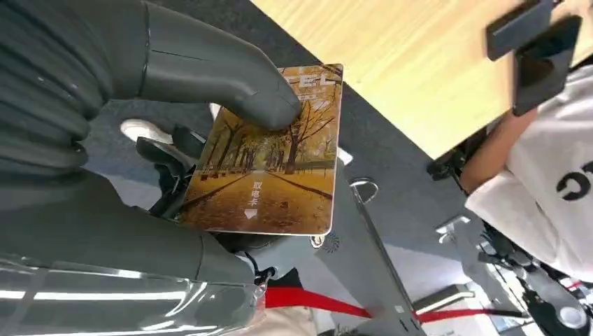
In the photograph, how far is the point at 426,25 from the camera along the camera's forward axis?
0.336 meters

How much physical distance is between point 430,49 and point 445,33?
2.2cm

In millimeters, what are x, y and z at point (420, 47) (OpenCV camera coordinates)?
(147, -145, 357)

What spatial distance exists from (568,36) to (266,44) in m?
0.887

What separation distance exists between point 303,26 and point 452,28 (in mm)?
183

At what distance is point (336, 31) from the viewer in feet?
1.013

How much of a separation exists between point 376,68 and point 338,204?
113.9cm

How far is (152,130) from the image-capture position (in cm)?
115.3

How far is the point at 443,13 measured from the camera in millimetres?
330

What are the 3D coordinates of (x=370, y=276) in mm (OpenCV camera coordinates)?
(300, 431, 1232)

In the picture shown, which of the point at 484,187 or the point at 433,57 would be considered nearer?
the point at 433,57

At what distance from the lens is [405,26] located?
0.329 metres

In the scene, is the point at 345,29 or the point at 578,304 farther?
the point at 578,304

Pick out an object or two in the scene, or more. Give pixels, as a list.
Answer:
- autumn-tree card (269, 169)

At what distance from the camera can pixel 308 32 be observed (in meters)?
0.301

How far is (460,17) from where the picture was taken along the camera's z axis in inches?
13.43

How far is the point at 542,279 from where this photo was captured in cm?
135.3

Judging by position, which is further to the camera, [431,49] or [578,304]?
[578,304]
